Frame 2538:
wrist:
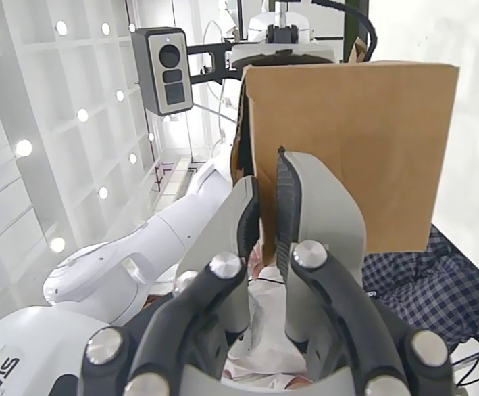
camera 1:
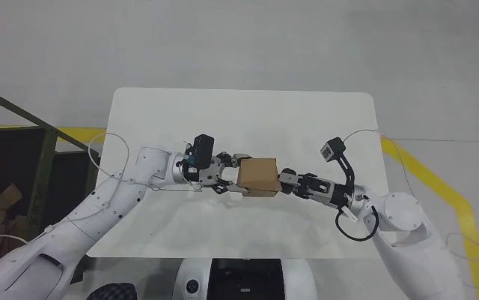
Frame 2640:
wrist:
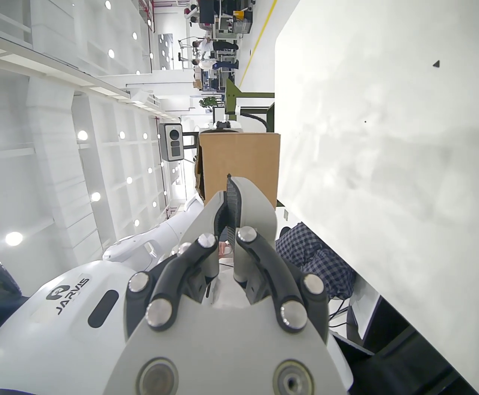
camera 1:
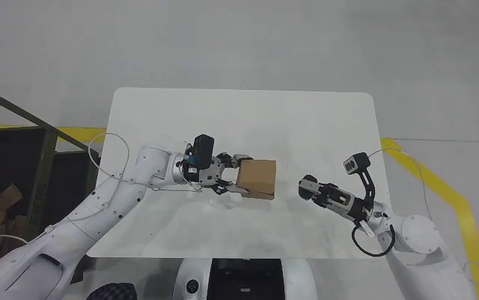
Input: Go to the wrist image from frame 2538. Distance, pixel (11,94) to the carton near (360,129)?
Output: roughly 5.59 metres
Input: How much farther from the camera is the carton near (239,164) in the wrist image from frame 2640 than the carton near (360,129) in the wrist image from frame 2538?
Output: 0.06 metres
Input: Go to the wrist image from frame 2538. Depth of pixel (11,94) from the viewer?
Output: roughly 4.56 metres
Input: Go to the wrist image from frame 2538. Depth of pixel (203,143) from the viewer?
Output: roughly 7.17 metres
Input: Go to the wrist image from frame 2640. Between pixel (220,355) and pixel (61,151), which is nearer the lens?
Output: pixel (220,355)
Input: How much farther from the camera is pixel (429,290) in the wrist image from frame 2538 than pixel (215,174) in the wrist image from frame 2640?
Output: 0.44 metres
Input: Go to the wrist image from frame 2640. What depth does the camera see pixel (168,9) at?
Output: roughly 5.11 metres
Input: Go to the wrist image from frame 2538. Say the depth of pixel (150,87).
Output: roughly 0.27 metres
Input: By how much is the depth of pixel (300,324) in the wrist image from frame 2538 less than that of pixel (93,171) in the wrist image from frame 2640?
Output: 4.30 metres
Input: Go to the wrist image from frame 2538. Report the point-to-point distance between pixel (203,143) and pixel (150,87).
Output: roughly 7.03 metres
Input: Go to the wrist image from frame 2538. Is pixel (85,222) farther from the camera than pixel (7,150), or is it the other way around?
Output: pixel (85,222)
